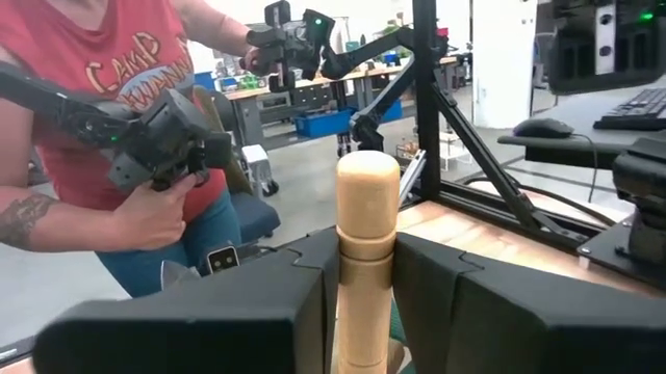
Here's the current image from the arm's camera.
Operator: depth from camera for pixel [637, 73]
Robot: 20.7 cm
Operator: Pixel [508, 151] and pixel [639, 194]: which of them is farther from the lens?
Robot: pixel [508, 151]
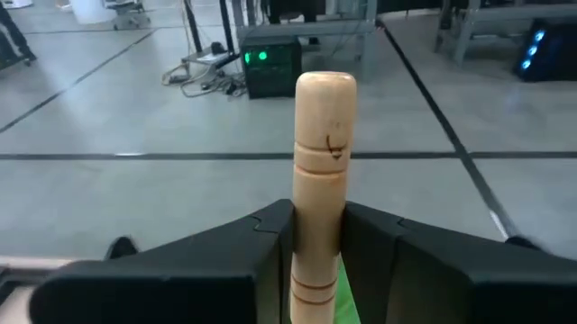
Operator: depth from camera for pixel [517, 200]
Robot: 159.4 cm
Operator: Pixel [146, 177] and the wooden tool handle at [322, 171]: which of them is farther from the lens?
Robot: pixel [146, 177]
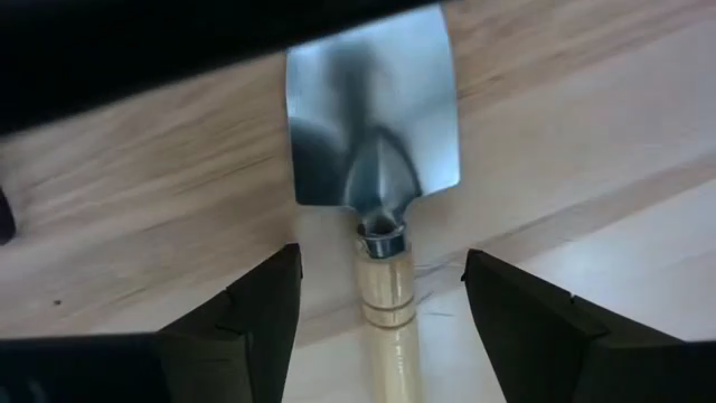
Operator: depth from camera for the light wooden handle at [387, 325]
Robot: 12.6 cm
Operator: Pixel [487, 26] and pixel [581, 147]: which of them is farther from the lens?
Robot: pixel [581, 147]
